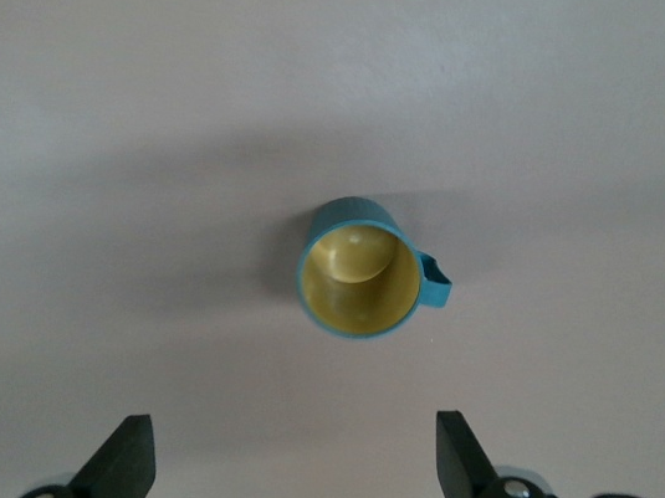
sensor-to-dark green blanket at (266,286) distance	not found
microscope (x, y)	no microscope in this image
